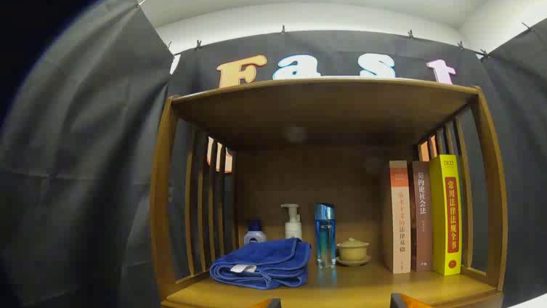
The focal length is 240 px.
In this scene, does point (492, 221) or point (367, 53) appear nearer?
point (492, 221)

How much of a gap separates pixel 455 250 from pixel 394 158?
1.253 feet

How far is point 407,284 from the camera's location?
0.306 metres

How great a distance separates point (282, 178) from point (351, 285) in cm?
40.9

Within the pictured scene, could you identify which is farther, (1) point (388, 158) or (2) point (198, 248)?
(1) point (388, 158)

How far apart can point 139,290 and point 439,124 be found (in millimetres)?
1261

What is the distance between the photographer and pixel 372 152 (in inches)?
26.21

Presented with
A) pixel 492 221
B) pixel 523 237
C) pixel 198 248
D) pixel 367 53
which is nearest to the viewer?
pixel 492 221

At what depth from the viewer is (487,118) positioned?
279mm

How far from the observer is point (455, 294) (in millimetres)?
212

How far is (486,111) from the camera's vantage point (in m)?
0.283

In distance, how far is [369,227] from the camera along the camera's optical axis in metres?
0.593

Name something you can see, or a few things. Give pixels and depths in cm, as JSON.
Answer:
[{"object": "small white bottle", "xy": [254, 232], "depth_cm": 61.8}, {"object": "lidded yellow cup", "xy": [354, 250], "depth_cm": 50.3}, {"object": "folded blue towel", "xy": [263, 264], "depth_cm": 40.1}, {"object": "blue bottle", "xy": [324, 232], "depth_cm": 56.1}, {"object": "pump bottle", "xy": [293, 220], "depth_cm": 61.4}]

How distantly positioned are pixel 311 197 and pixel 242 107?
1.190 feet

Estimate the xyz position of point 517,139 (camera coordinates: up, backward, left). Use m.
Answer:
(0.201, -0.761, -1.232)

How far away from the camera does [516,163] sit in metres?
0.722

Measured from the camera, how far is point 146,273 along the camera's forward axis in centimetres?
82.5

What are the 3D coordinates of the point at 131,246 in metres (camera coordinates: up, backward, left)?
(-0.391, -0.830, 0.652)
